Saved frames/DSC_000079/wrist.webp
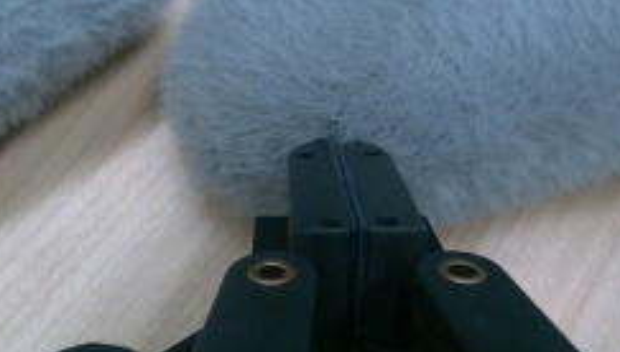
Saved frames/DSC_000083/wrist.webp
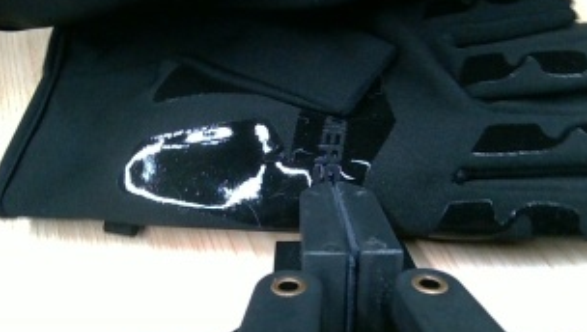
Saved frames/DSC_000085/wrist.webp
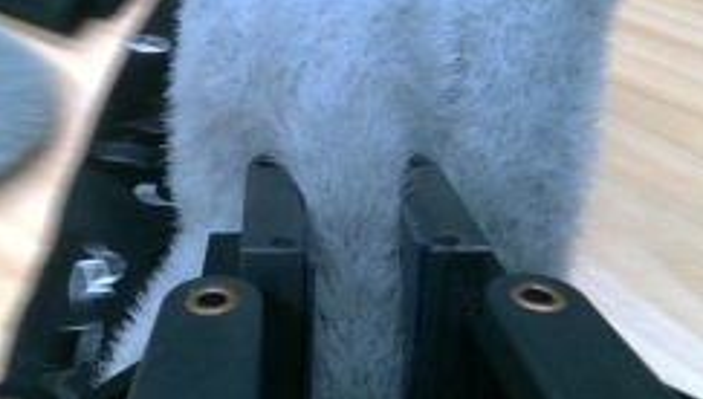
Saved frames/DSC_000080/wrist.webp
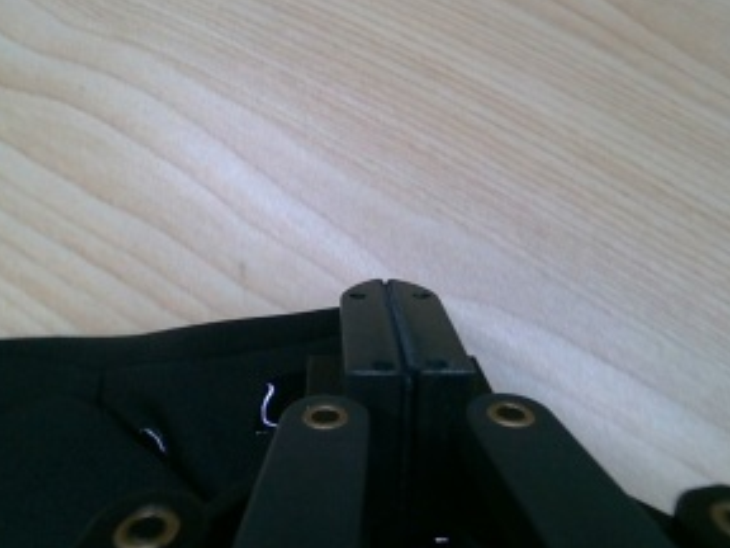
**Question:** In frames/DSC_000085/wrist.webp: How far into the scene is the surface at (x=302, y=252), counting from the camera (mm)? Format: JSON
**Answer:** {"estimate_mm": 79}

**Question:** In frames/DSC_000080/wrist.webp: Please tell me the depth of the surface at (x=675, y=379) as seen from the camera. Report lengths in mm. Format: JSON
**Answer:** {"estimate_mm": 120}

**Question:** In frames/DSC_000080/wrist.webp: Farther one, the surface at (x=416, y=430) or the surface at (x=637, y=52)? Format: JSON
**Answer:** {"estimate": "surface at (x=637, y=52)"}

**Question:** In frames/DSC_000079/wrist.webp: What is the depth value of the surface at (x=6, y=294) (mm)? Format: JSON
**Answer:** {"estimate_mm": 113}

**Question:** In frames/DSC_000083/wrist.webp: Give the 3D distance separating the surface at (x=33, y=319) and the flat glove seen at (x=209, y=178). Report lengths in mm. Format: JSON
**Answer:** {"estimate_mm": 71}

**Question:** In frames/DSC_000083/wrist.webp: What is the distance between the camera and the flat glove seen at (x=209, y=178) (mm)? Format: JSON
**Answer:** {"estimate_mm": 126}

